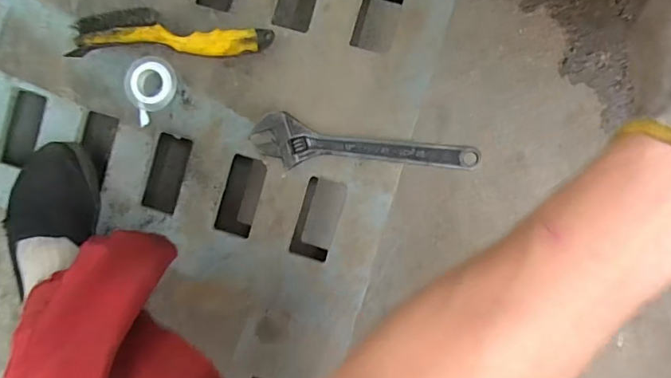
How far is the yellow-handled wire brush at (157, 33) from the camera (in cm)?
61.3
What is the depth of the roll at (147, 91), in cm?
62.6
